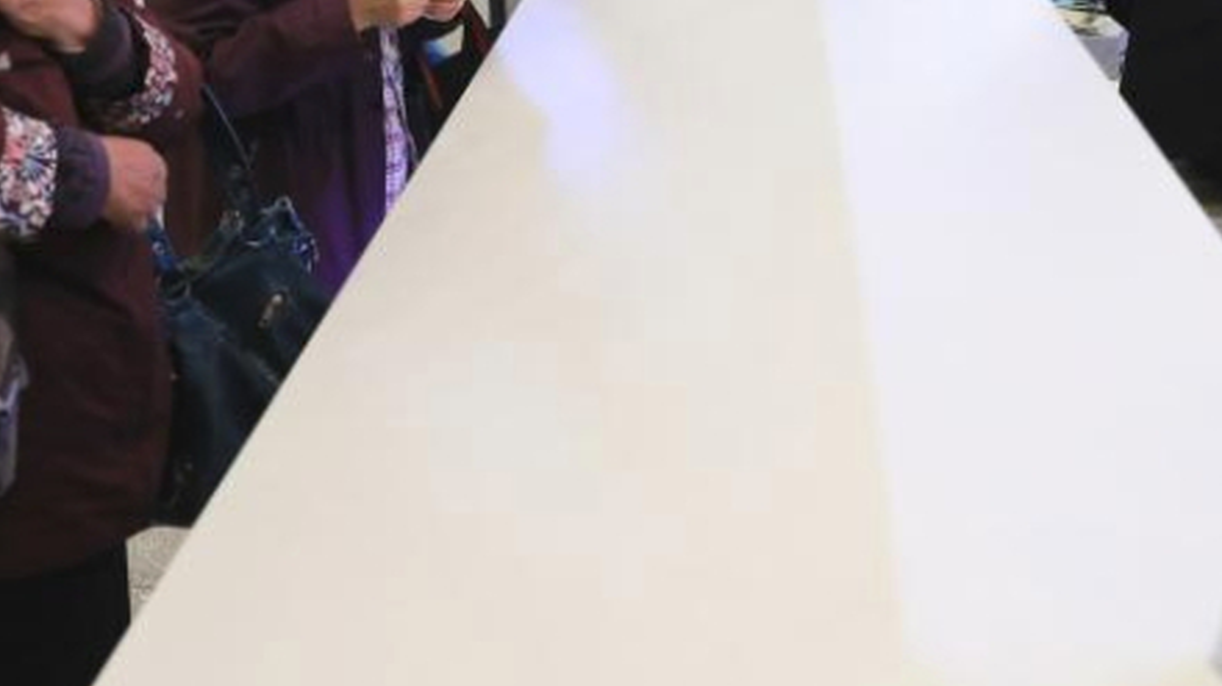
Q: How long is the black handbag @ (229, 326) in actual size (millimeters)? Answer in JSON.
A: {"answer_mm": 386}
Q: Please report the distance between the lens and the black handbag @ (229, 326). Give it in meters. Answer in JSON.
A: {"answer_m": 2.398}
